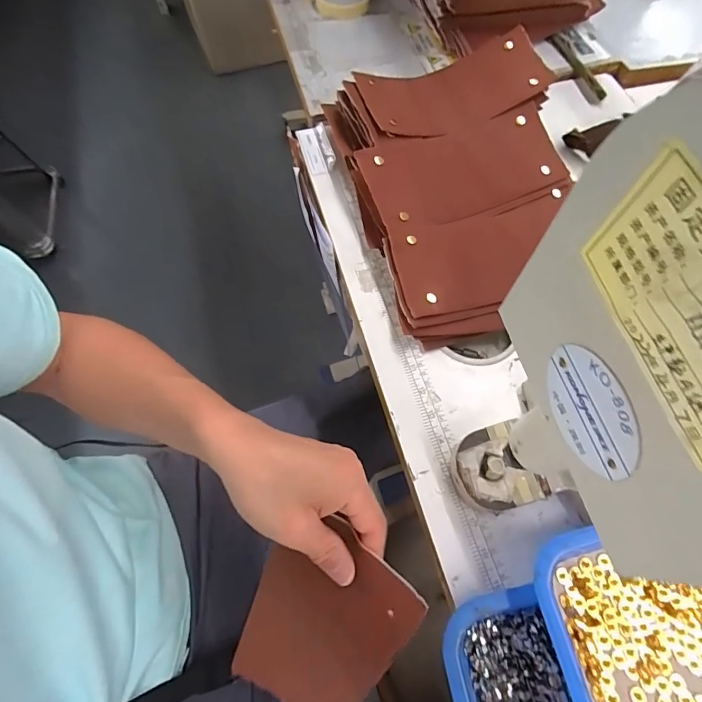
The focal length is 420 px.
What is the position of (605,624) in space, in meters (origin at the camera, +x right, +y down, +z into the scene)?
(0.194, 0.207, 0.320)

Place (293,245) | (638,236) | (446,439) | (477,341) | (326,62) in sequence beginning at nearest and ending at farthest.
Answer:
(638,236) → (446,439) → (477,341) → (326,62) → (293,245)

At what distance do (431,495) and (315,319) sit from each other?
1386 mm

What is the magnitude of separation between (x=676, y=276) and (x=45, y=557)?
360 mm

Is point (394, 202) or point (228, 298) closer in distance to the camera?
point (394, 202)

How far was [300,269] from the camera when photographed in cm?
164.6

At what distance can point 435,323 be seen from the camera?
43.7cm

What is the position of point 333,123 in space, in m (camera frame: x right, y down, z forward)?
(-0.022, -0.308, 0.556)

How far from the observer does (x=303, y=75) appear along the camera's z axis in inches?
23.57

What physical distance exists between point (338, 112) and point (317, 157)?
6.5cm

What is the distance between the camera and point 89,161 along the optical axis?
165.8 cm

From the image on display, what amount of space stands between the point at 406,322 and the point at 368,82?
323 millimetres

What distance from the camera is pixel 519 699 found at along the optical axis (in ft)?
1.077

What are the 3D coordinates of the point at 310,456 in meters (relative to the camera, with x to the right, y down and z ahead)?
(-0.026, 0.070, 0.296)

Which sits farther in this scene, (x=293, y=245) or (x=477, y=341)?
(x=293, y=245)

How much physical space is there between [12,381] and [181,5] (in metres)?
1.767

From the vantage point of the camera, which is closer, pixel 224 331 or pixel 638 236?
pixel 638 236

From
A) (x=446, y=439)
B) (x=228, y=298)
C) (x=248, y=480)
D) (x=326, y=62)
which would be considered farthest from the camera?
(x=228, y=298)

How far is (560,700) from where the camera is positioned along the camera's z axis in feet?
1.066

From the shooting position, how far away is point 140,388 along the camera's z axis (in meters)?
0.349

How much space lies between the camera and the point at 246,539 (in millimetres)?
517

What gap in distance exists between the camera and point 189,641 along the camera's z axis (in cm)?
46.1

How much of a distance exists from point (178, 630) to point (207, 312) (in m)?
1.515
